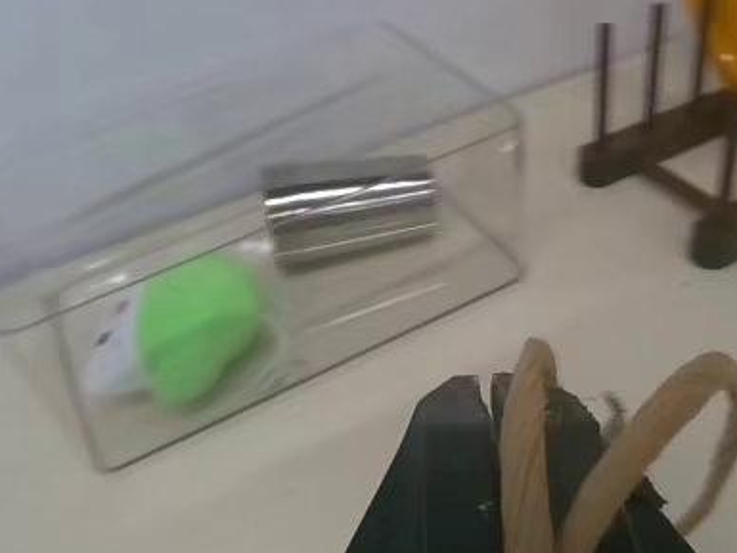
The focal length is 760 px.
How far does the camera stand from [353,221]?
36.6cm

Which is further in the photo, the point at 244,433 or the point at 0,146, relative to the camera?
the point at 0,146

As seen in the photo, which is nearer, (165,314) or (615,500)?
(615,500)

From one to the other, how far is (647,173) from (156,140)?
0.284m

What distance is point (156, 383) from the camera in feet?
1.052

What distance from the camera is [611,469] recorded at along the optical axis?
65mm

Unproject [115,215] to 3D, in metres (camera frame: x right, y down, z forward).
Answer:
(-0.145, -0.035, 0.452)

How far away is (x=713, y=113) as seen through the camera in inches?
18.02

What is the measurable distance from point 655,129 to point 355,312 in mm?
230

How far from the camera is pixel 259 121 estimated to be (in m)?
0.466

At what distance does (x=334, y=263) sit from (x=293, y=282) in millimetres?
23

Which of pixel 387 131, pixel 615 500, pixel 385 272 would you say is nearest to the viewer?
pixel 615 500

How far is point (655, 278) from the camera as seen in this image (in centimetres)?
37.9

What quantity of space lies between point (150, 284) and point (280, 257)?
0.185 ft

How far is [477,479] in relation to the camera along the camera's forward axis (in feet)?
0.222

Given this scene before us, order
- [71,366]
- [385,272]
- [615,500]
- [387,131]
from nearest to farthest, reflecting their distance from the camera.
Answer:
[615,500]
[71,366]
[385,272]
[387,131]

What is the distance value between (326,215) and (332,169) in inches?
1.79

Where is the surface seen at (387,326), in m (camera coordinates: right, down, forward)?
(0.010, 0.024, 0.366)

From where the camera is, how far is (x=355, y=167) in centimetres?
39.2

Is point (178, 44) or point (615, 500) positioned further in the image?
point (178, 44)

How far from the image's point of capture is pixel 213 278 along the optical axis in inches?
12.68

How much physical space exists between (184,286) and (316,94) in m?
0.199

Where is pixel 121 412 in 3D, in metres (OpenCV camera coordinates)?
(-0.105, 0.058, 0.327)
